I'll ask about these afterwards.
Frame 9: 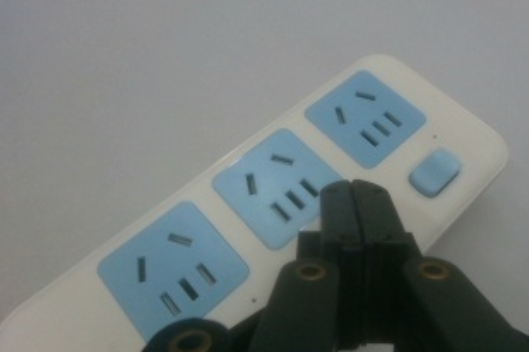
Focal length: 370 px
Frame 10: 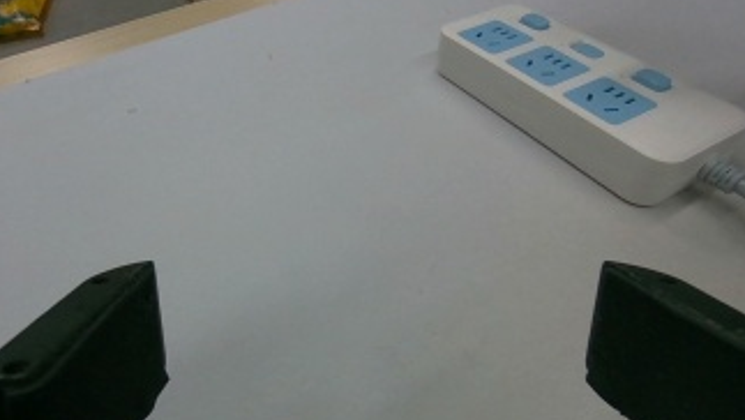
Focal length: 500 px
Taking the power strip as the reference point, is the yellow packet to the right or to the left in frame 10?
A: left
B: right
A
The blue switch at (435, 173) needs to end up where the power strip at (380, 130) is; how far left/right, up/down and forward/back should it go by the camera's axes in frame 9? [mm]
Left: 17 mm / up: 16 mm / forward: 9 mm.
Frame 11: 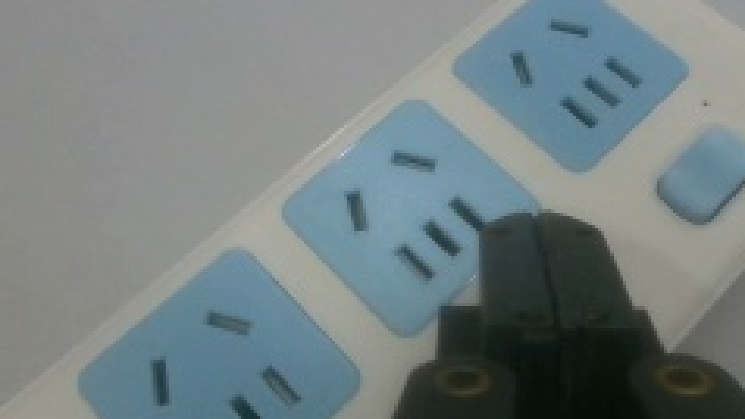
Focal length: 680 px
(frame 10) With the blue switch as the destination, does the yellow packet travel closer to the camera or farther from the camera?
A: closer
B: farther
A
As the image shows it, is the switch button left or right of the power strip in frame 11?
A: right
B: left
A
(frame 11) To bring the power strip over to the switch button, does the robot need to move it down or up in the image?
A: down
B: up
B
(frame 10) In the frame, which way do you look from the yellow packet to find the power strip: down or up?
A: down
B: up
A
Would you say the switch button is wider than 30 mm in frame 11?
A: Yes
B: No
B
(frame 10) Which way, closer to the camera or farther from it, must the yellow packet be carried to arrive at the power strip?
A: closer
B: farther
A
